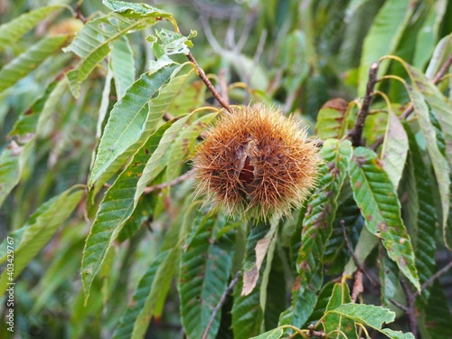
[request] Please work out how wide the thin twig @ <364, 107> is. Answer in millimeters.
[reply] About 5 mm.
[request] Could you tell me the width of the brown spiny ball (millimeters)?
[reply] About 65 mm.
